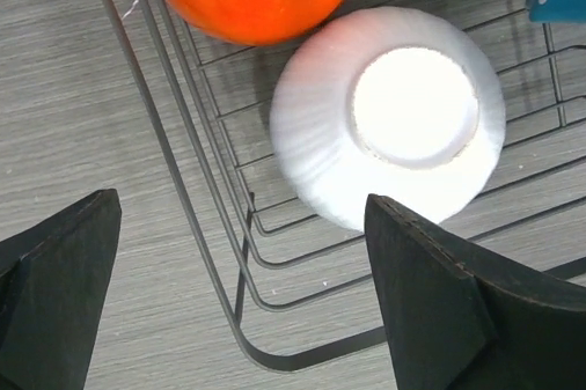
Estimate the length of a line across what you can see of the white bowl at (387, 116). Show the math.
True size ≈ 10.6 cm
Edges: (270, 127), (504, 106)
Apparent size = √((504 - 270)² + (127 - 106)²) = 235 px
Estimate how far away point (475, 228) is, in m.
0.332
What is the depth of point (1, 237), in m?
0.308
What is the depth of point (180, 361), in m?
0.341
